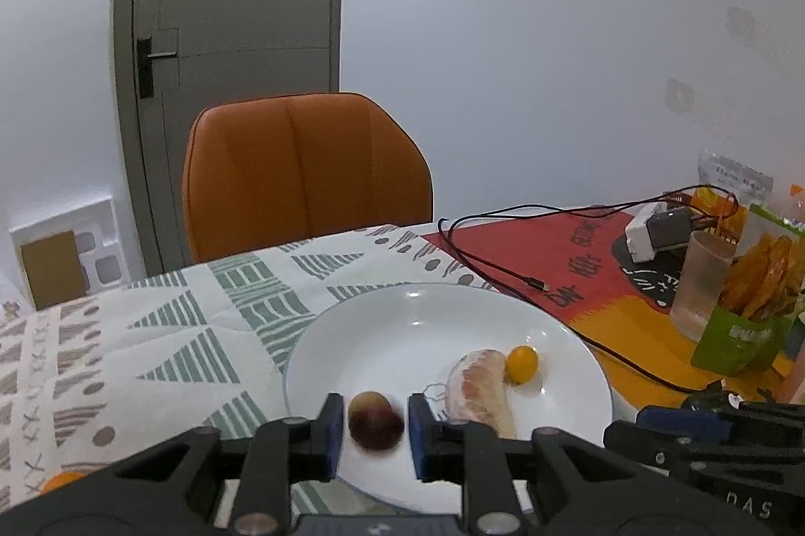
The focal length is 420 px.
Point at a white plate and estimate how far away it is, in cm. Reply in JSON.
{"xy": [382, 323], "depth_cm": 30.8}
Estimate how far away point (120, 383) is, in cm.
25.5
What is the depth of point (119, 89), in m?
1.094
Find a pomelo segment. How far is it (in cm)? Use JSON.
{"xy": [480, 390], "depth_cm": 24.9}
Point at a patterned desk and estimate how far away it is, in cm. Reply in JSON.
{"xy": [104, 323], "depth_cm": 32.6}
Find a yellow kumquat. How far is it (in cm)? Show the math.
Location: (522, 364)
Edges: (522, 345), (522, 385)
Size in pixels = 385 - 345 = 40 px
Real size: about 2.8 cm
Depth = focal length * real size / size in pixels = 420 * 2.8 / 40 = 29.4 cm
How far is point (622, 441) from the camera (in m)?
0.166
